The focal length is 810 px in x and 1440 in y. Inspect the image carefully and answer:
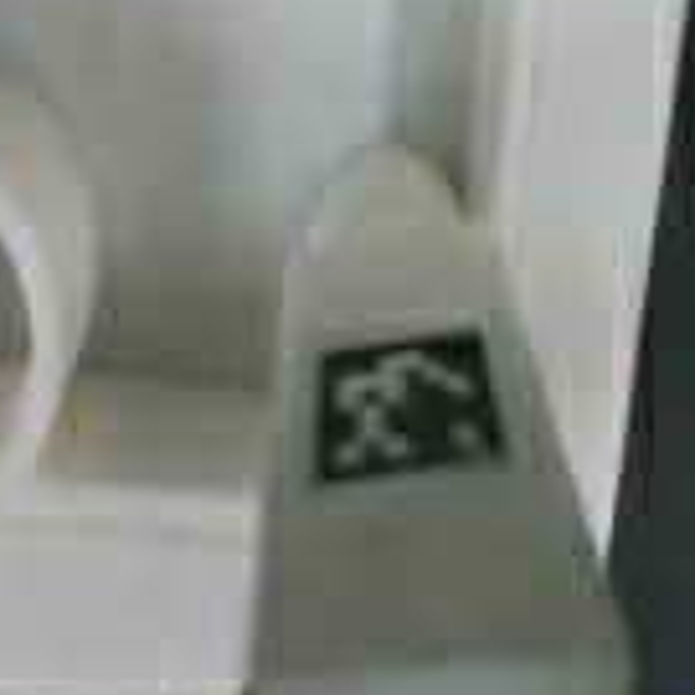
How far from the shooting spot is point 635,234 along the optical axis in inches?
4.90

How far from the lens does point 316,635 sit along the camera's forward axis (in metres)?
0.066

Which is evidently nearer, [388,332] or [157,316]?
[388,332]

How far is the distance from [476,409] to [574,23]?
50mm

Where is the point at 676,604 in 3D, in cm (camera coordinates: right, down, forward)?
(7.1, 3.1, 17.3)

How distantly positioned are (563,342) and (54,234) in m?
0.081

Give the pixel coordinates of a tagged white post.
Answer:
(419, 419)

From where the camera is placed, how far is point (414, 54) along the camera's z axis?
14.5cm

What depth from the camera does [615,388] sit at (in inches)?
5.11

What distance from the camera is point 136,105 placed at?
14.4 cm

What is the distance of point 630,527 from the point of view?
0.168 metres

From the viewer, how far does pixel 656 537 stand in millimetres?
169

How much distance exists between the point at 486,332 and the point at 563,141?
3.8 centimetres

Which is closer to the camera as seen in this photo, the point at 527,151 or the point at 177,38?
the point at 527,151

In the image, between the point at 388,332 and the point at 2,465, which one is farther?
the point at 2,465

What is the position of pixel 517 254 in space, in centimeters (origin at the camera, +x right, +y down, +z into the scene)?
(2.6, -0.8, 12.5)

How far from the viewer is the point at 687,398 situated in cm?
16.3

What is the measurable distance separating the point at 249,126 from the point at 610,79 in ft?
0.205
